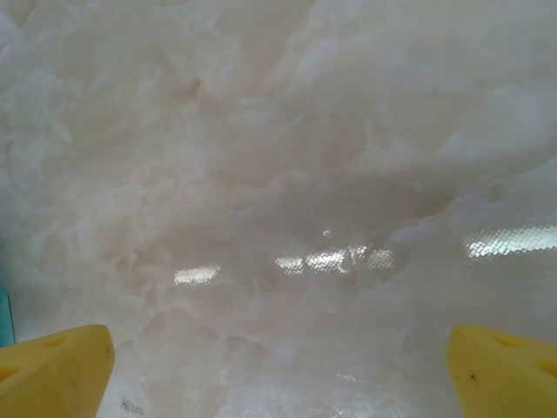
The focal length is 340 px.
foreground pick, the spot at pixel <42, 359> vs the spot at pixel <36, 174>: spot at pixel <42, 359>
foreground pick, the spot at pixel <137, 326> vs the spot at pixel <362, 192>: spot at pixel <362, 192>
foreground pick, the spot at pixel <238, 385> vs the spot at pixel <527, 113>: spot at pixel <527, 113>
the spot at pixel <70, 135> camera range (mm): 183
the spot at pixel <527, 113> ↔ the spot at pixel <362, 192> distance (mm): 60
distance between the spot at pixel <42, 359> and the spot at pixel <70, 135> (mm): 148
the spot at pixel <238, 385> to the spot at pixel <137, 326> straight line (mm): 56
